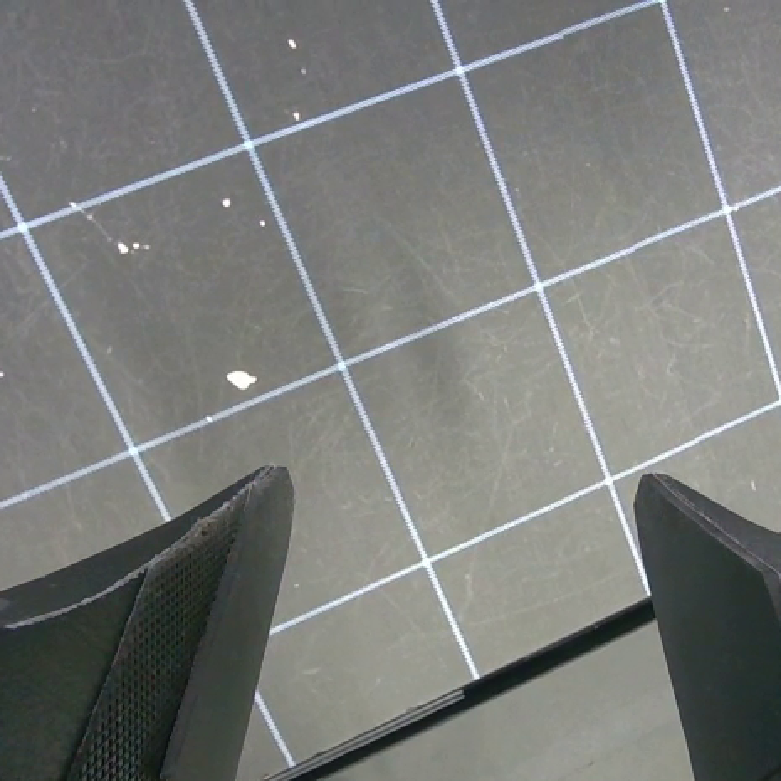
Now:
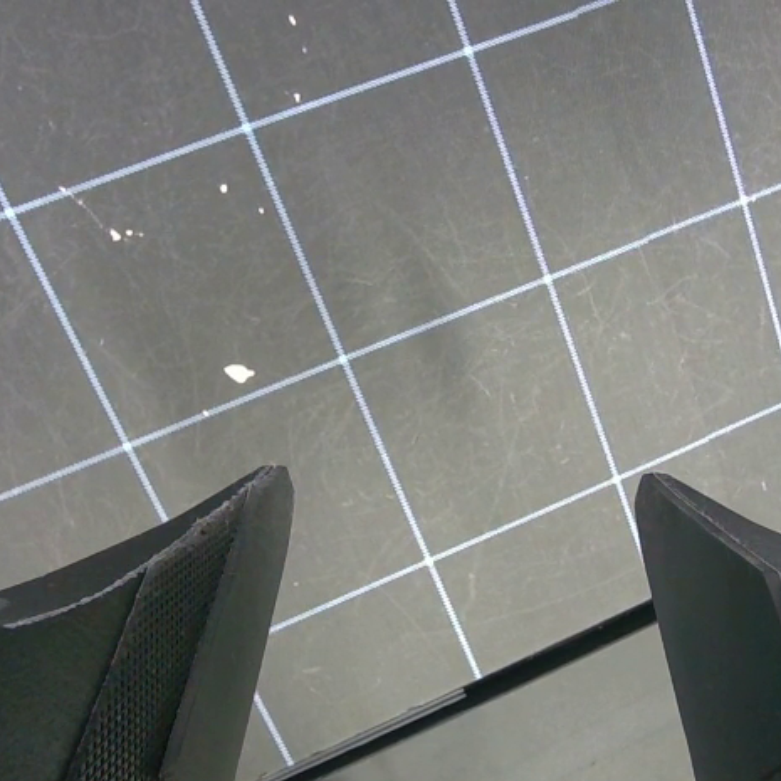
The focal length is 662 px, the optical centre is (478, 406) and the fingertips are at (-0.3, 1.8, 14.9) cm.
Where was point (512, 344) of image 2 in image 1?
[505, 350]
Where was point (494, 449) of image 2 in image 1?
[489, 452]
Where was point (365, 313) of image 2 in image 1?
[362, 321]
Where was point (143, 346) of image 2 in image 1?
[149, 354]
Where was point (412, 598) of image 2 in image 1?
[410, 599]
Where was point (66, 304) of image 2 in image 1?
[75, 314]
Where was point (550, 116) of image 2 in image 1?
[538, 132]
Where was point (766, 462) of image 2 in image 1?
[755, 463]
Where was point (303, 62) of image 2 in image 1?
[302, 83]
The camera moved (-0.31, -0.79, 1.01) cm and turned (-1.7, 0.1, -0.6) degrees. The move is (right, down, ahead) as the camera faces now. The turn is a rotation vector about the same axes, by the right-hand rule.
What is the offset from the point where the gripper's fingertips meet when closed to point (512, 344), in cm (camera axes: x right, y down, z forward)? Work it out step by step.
In image 1: (505, 350)
Lens distortion: small
With the camera's turn undone = (505, 350) rotated by (1.7, -0.1, 0.6) degrees = (505, 330)
Shift in y = 330 - 344 = -14 px
Pixels from centre = 330 - 406 = -76 px
Depth = (focal length * move down - pixels from centre * move ahead) / shift = (662 * (-0.79) - (-76) * 1.01) / (-14) = (-522.98 - (-76.76)) / (-14) = -446.22 / (-14) = 31.9 cm
Right of the camera = (x - centre x) * depth / focal length = (512 - 478) * 31.9 / 662 = 1.6 cm
Down from the camera = (y - centre y) * depth / focal length = (344 - 406) * 31.9 / 662 = -3.0 cm
From the fingertips = (right, down, depth) - fingertips = (1.6, -3.0, 31.9) - (-0.3, 1.8, 14.9) = (1.9, -4.8, 17.0) cm
Between the fingers? no
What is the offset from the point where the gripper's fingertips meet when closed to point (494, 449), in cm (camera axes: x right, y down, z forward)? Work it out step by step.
In image 1: (489, 452)
Lens distortion: small
With the camera's turn undone = (489, 452) rotated by (1.7, -0.1, 0.6) degrees = (487, 432)
Shift in y = 432 - 449 = -17 px
Pixels from centre = 432 - 406 = 26 px
Depth = (focal length * move down - pixels from centre * move ahead) / shift = (662 * (-0.79) - 26 * 1.01) / (-17) = (-522.98 - 26.26) / (-17) = -549.24 / (-17) = 32.3 cm
Right of the camera = (x - centre x) * depth / focal length = (494 - 478) * 32.3 / 662 = 0.8 cm
Down from the camera = (y - centre y) * depth / focal length = (449 - 406) * 32.3 / 662 = 2.1 cm
From the fingertips = (right, down, depth) - fingertips = (0.8, 2.1, 32.3) - (-0.3, 1.8, 14.9) = (1.1, 0.3, 17.4) cm
Between the fingers? no
